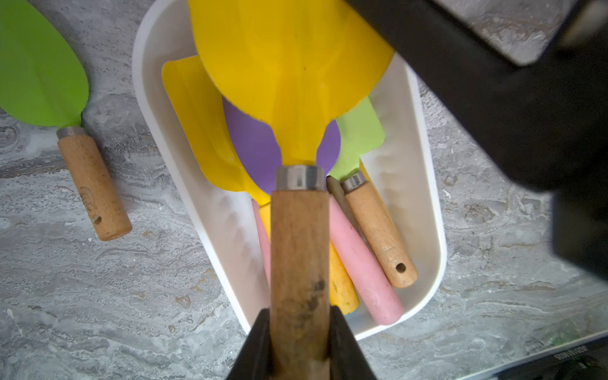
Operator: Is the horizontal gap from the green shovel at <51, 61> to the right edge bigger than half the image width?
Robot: Yes.
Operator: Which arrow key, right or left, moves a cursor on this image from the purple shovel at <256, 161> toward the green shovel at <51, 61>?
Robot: Left.
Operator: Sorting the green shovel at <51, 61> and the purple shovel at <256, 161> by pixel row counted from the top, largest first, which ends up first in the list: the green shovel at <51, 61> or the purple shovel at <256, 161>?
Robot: The purple shovel.
